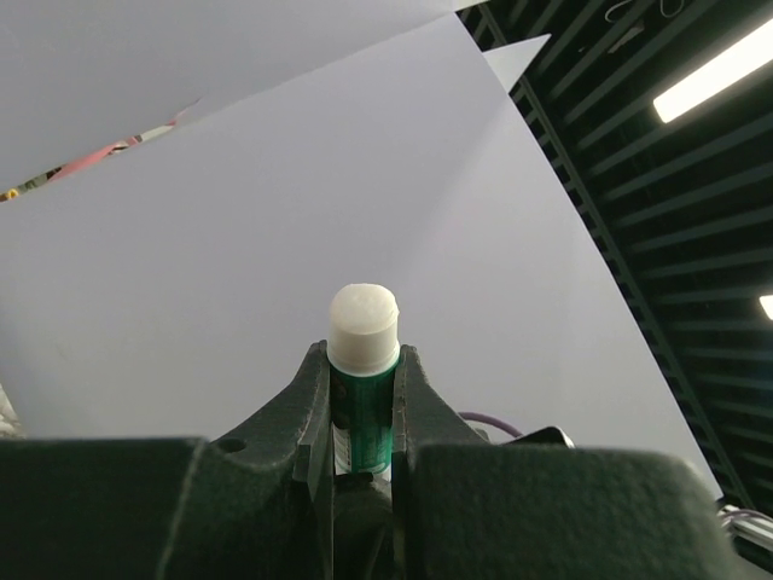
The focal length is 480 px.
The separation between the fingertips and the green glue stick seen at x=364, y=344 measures 0.03 meters.
